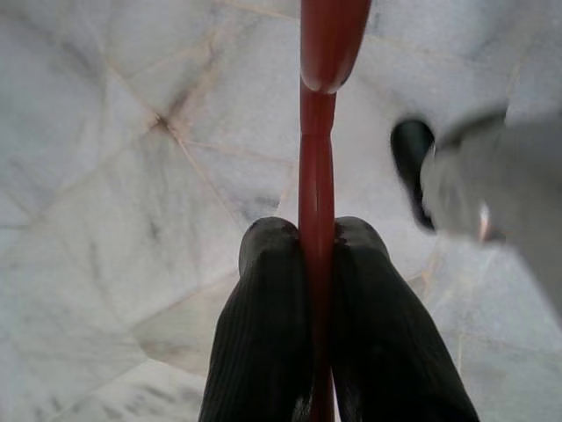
Which has the lower depth value, the spot at 213,25 or the spot at 314,258?
The spot at 314,258
Estimate depth: the spot at 385,17.
About 21.0 in
From where this photo was taken, how far away is the spot at 471,65?
About 21.0 in
what depth is the spot at 144,40 at
About 23.7 in
distance the spot at 86,240 and the spot at 183,362
About 12.9 in
Looking at this photo, what's the depth of the spot at 86,240?
About 29.0 in
